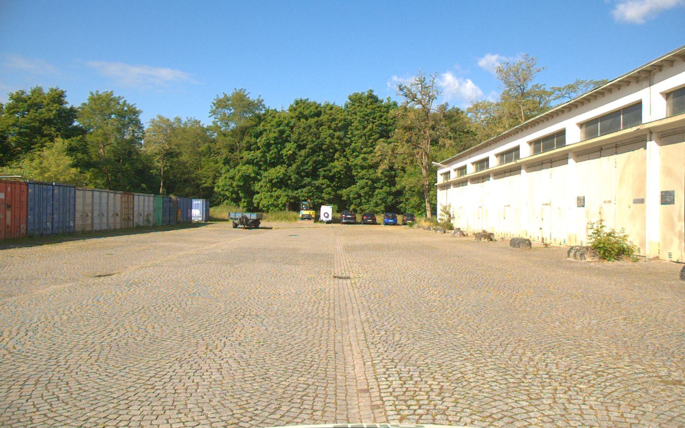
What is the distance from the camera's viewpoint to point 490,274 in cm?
1397

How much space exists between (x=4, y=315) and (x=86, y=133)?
6528 cm

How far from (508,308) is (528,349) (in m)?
2.74

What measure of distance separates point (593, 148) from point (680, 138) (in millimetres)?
5582

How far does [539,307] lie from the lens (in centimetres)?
916

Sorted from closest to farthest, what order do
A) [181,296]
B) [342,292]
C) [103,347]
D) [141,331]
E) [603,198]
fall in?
1. [103,347]
2. [141,331]
3. [181,296]
4. [342,292]
5. [603,198]

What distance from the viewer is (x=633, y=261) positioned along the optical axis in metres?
16.9

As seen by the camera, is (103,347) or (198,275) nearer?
(103,347)

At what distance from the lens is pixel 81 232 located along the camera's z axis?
3257 centimetres

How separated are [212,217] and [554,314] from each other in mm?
66309

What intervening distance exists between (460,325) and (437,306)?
5.48ft

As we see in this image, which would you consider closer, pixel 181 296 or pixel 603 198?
pixel 181 296

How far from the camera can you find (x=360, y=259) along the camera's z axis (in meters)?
19.6

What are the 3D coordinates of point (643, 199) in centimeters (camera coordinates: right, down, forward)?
(950, -34, 1853)

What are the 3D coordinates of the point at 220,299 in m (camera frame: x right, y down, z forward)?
(-2.27, 1.50, 10.22)

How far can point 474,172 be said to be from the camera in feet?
127

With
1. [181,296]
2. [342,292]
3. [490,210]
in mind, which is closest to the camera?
[181,296]

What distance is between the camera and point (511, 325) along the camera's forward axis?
7.69 meters

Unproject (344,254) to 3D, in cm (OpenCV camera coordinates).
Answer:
(-13, 160, 2201)

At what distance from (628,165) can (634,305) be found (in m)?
11.8

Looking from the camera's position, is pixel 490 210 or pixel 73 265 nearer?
pixel 73 265

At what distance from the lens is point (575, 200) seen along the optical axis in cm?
2357

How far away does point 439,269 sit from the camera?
15470mm
